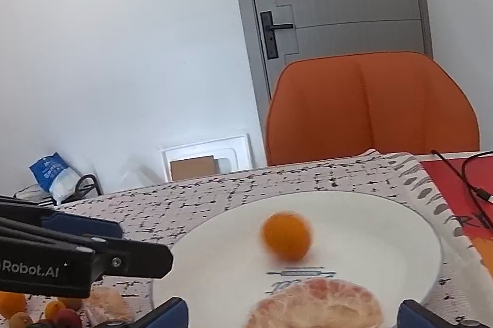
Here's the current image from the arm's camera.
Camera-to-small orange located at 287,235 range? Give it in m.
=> 0.279 metres.
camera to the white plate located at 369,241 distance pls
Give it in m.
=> 0.284 metres.
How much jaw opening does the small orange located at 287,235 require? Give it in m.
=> 0.042 metres.
